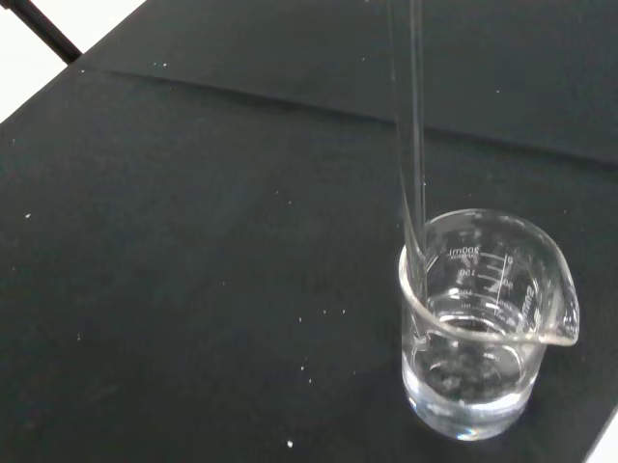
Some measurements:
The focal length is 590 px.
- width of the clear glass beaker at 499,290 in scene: 6.9 cm
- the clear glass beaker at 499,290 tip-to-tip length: 11.1 cm
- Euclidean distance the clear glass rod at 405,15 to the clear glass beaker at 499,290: 36.4 cm
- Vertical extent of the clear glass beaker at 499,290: 9.6 cm
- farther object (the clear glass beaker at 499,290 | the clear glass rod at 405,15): The clear glass rod
